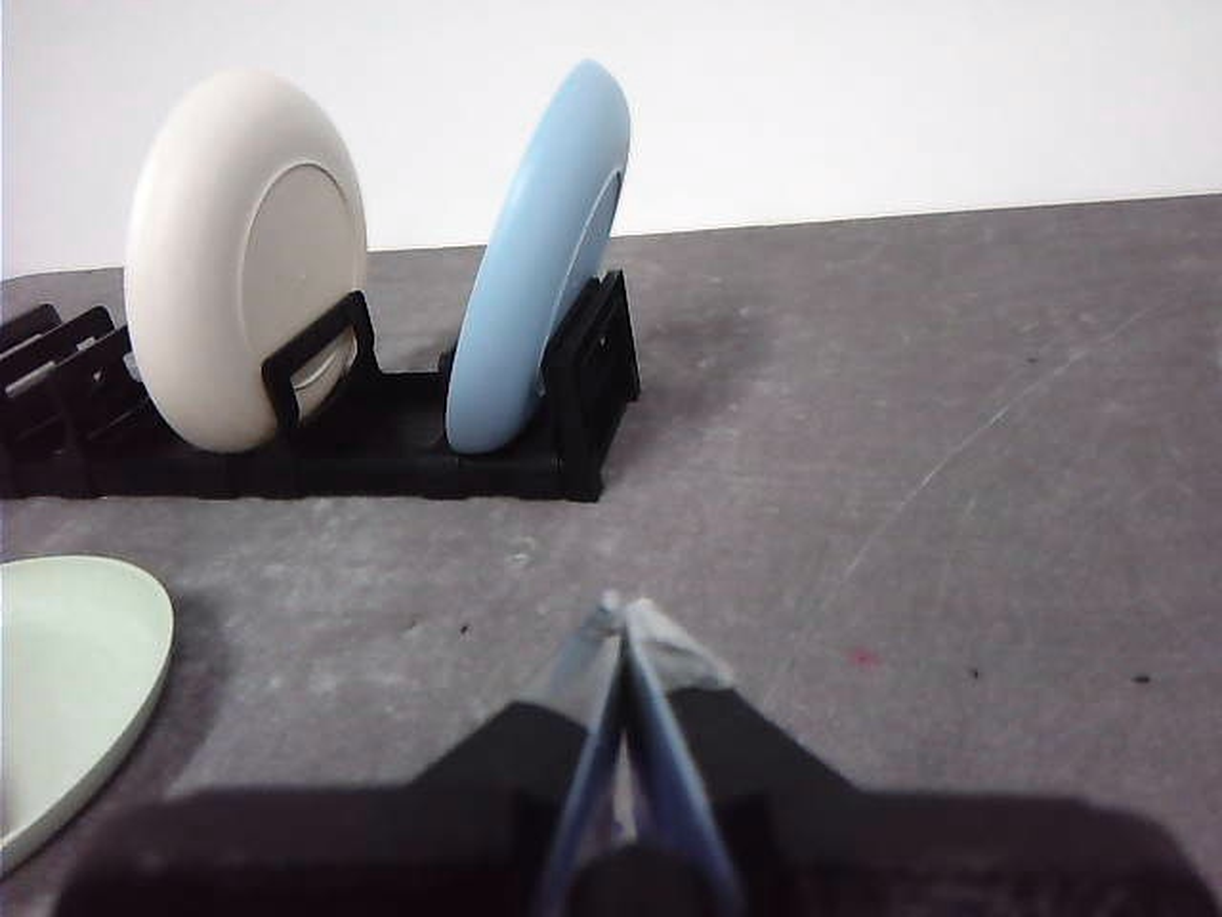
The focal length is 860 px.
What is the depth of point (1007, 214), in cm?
68.8
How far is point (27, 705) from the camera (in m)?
0.347
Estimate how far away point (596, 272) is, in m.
0.476
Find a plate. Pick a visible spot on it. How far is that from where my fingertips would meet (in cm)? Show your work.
Where the fingertips would meet: at (625, 622), depth ≈ 13.4 cm
Plate: at (249, 214), depth ≈ 39.8 cm
Ahead = object depth − fingertip depth = 39.8 − 13.4 = 26.4 cm
Right of the fingertips ≈ -17.3 cm
Down from the fingertips ≈ -13.7 cm
Straight-line distance = √(ahead² + right² + down²) = √(26.4² + (-17.3)² + (-13.7)²) = 34.4 cm
